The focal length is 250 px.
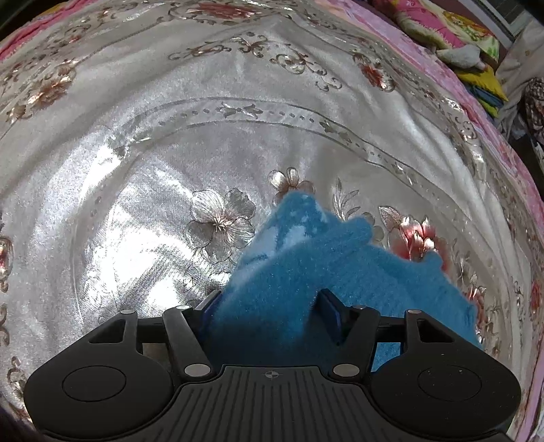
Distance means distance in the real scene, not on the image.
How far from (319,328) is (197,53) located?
277 mm

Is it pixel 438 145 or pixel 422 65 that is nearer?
pixel 438 145

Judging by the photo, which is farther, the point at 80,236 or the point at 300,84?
the point at 300,84

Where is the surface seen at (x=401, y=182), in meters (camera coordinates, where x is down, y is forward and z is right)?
(-0.059, 0.255, 0.144)

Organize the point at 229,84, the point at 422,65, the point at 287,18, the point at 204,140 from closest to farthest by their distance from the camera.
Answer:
the point at 204,140
the point at 229,84
the point at 287,18
the point at 422,65

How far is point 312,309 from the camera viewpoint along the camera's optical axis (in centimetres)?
11.5

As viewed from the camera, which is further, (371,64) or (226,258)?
(371,64)

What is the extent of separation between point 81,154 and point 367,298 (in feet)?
0.740

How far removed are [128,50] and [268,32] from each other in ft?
0.582

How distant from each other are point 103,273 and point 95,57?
0.846ft

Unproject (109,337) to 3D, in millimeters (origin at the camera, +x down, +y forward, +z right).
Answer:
(34, 67, -55)

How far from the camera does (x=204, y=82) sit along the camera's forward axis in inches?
7.85

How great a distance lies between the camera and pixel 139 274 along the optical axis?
0.142 metres

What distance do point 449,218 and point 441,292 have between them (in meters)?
0.110

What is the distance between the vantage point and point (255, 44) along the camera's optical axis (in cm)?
23.6

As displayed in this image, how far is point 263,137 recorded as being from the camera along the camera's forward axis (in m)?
0.205

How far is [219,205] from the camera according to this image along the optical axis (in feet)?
0.576

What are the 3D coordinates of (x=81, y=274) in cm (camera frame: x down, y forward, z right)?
(2.5, 12.7, -12.3)

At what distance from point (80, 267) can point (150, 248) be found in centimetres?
5.2

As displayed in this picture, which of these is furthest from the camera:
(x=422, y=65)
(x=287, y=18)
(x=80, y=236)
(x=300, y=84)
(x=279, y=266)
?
(x=422, y=65)

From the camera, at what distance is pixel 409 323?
0.241 ft

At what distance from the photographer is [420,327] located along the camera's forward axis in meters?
0.075

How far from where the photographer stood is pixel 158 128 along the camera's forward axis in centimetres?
17.3
